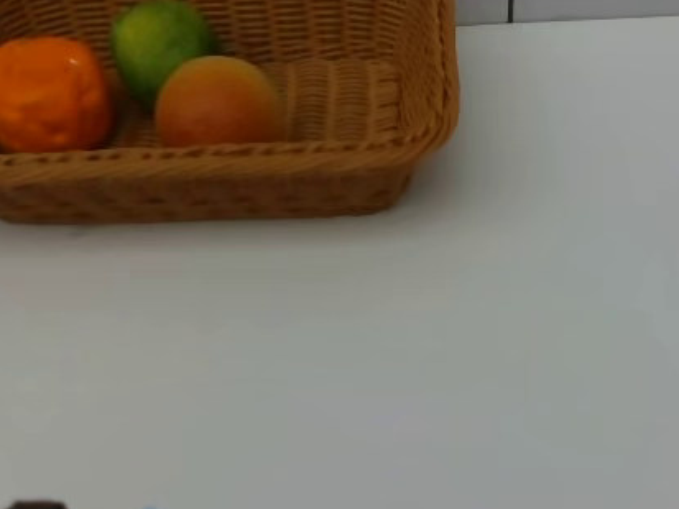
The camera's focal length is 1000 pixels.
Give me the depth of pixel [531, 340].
48.0 cm
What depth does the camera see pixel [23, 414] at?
47.6 cm
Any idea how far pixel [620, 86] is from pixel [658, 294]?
17.3 cm
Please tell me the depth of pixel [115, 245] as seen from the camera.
55.2 cm
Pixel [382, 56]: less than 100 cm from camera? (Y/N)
Y
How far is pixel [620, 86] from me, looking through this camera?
61.4 cm
